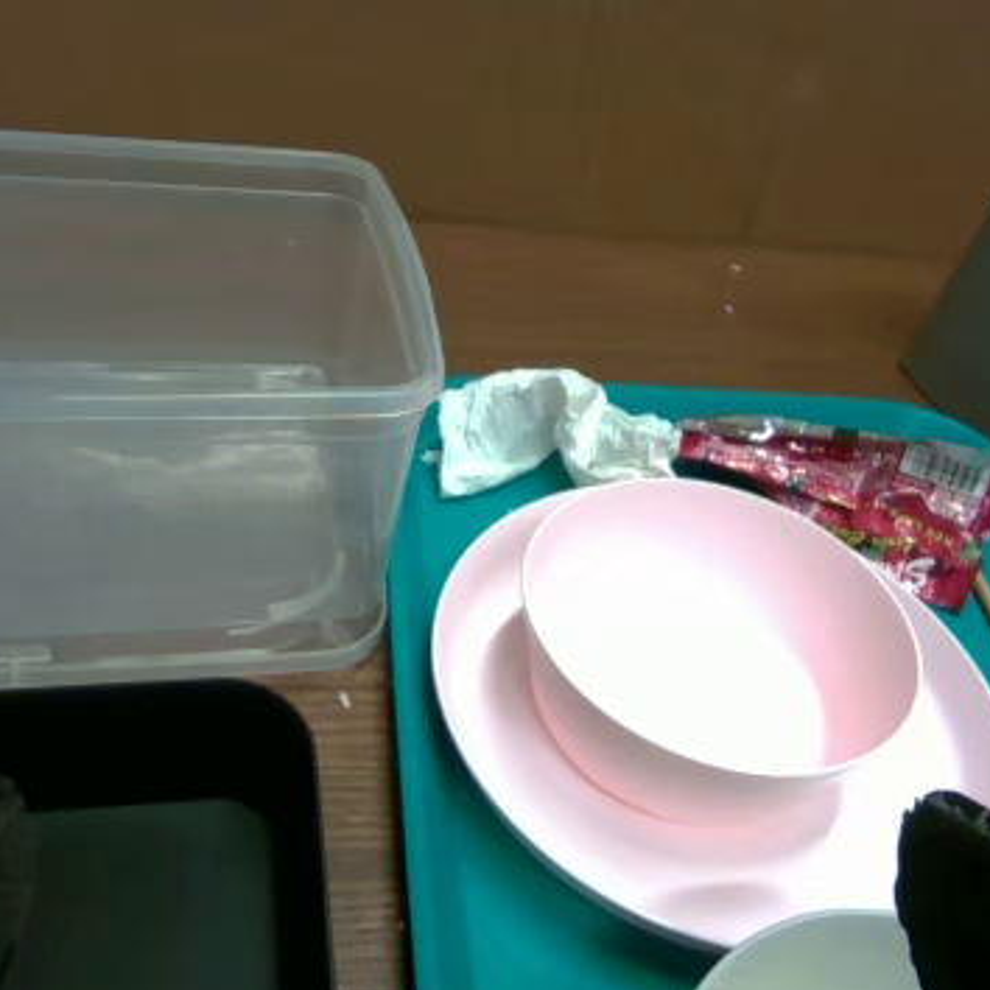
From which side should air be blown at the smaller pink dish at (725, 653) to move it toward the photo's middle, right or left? right
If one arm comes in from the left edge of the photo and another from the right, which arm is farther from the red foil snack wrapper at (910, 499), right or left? left
